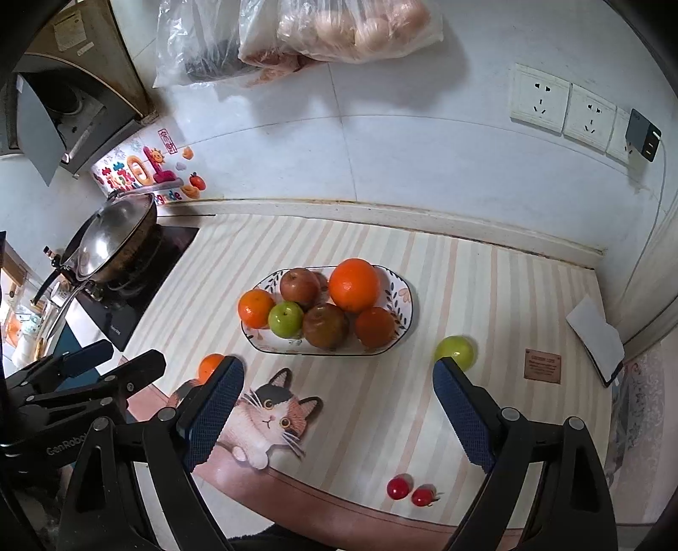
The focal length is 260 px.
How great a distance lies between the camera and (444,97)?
27.1 centimetres

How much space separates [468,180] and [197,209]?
715mm

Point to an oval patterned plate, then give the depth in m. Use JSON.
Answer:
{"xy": [404, 292], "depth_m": 0.392}

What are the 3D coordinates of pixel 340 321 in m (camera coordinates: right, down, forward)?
(0.004, 0.045, 0.350)

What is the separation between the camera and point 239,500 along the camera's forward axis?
26.7 centimetres

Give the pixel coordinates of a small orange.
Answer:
[210, 365]

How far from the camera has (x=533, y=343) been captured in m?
0.32

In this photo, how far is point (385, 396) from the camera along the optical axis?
332mm

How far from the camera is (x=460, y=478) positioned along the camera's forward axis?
0.24 m

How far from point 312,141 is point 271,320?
315 mm

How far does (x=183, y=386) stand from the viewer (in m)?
0.39

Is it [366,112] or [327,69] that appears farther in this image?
[366,112]

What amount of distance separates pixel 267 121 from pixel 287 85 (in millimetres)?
90

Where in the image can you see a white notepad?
(596, 334)

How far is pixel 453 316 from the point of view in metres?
0.38

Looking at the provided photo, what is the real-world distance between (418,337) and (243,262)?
38.1 centimetres

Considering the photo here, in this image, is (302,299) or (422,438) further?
(302,299)

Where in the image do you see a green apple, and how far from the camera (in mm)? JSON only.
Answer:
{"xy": [457, 350], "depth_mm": 297}

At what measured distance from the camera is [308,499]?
10.33 inches

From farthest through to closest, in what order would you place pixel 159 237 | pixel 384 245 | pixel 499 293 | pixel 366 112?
pixel 159 237
pixel 384 245
pixel 499 293
pixel 366 112

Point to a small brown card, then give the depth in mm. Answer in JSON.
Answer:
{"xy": [542, 365], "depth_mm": 296}

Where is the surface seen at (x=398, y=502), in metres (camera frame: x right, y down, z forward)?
(0.078, 0.270, 0.243)
